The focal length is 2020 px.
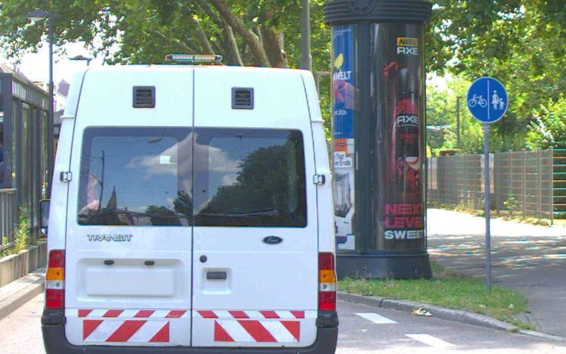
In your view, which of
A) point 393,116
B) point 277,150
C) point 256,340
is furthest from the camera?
point 393,116

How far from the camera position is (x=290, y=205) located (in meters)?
15.3

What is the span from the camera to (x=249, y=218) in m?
15.2

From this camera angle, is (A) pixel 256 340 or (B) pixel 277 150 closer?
(A) pixel 256 340

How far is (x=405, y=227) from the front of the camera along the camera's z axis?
3103 centimetres

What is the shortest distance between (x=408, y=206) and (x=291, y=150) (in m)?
16.0

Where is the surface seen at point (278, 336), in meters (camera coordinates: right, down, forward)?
(-0.03, 0.99, 12.66)

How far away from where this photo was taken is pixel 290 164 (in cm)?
1532

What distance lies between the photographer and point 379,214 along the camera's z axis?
31065 mm

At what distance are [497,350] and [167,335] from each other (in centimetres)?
777

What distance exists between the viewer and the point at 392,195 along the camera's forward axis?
31.1 meters

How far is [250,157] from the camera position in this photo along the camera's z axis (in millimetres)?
15242

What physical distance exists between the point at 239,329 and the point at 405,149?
18.6 metres

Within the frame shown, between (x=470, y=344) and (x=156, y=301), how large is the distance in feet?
27.8

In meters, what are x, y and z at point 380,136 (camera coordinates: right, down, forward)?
(1.49, -0.62, 31.01)

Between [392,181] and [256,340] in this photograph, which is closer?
[256,340]

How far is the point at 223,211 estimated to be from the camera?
15148 millimetres

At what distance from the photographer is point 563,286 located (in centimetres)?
2923

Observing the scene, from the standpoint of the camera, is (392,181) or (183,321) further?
(392,181)

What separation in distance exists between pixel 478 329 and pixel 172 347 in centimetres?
1008

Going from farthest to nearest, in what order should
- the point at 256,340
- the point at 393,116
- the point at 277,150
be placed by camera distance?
the point at 393,116
the point at 277,150
the point at 256,340

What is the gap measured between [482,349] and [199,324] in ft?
26.1

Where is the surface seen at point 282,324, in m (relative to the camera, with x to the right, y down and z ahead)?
(-0.01, 0.92, 12.62)
